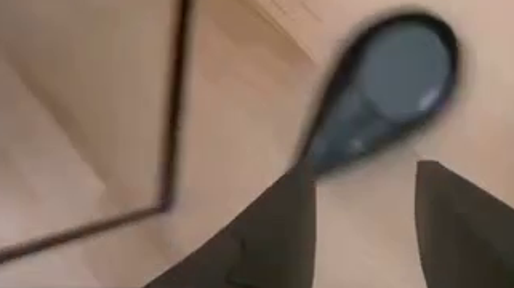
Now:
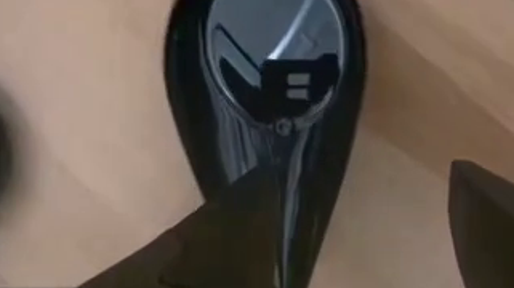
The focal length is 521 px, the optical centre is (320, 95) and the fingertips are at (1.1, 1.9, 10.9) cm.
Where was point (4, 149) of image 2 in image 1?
[459, 67]
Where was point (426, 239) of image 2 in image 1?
out of view
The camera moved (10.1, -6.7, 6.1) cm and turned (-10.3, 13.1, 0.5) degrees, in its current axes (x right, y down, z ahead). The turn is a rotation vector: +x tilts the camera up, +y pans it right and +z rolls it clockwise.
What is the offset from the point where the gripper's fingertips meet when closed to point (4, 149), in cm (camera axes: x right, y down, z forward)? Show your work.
Match in image 1: (459, 67)
Lens distortion: small
Without the rotation = (459, 67) rotated by (10.3, -13.1, -0.5) degrees = (338, -27)
Disparity in x = 338 - 4 = 334 px
Pixels from centre = 338 - 320 = 18 px
Depth = (focal length * move right - pixels from centre * move ahead) / disparity = (521 * 10.1 - 18 * 6.1) / 334 = (5262.1 - 109.8) / 334 = 5152.3 / 334 = 15.4 cm
Right of the camera = (x - centre x) * depth / focal length = (4 - 320) * 15.4 / 521 = -9.3 cm
Down from the camera = (y - centre y) * depth / focal length = (149 - 95) * 15.4 / 521 = 1.6 cm
From the fingertips = (right, down, depth) - fingertips = (-9.3, 1.6, 15.4) - (1.1, 1.9, 10.9) = (-10.4, -0.3, 4.5) cm
Between the fingers? no
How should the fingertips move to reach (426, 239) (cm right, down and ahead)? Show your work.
Match in image 1: out of view, so can't triangulate
Estimated depth ≈ 13.5 cm
Right of the camera = (x - centre x) * depth / focal length = (426 - 320) * 13.5 / 521 = 2.7 cm
Down from the camera = (y - centre y) * depth / focal length = (239 - 95) * 13.5 / 521 = 3.7 cm
From the fingertips = (right, down, depth) - fingertips = (2.7, 3.7, 13.5) - (1.1, 1.9, 10.9) = (1.6, 1.8, 2.6) cm
Between the fingers? no
